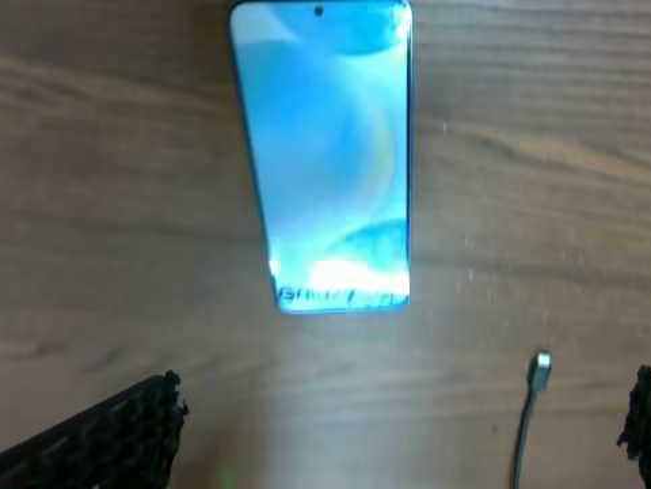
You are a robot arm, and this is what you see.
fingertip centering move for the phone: 3.0 centimetres left, 2.2 centimetres up.
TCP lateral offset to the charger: 10.0 centimetres right.
